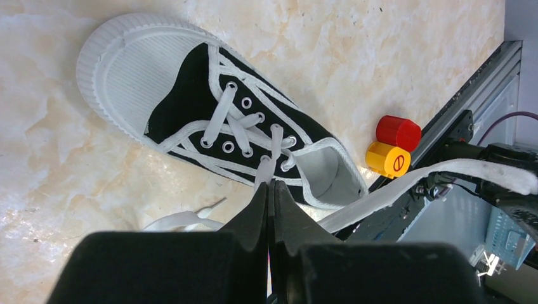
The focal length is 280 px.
The true length of the shoe @ (169, 85), not its pixel size, is twenty-two centimetres.
Width-wise, the shoe @ (169, 85) comes in at eight centimetres.
